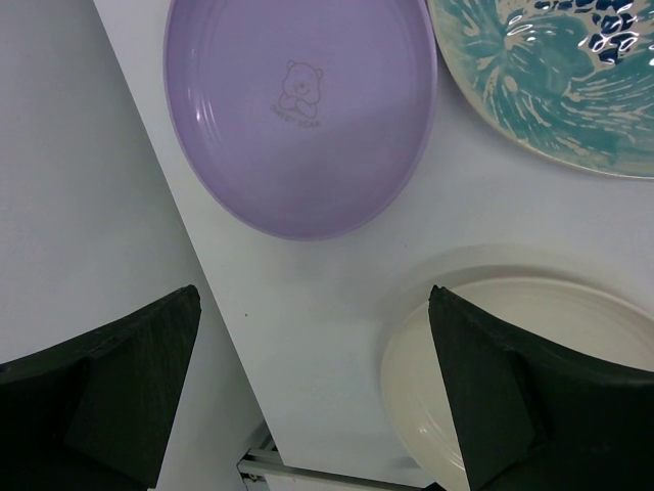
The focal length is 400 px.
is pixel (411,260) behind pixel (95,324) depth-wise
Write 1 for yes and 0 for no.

0

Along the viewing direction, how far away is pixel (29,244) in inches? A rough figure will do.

13

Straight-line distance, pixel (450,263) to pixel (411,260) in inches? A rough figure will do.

1

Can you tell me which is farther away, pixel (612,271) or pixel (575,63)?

pixel (612,271)

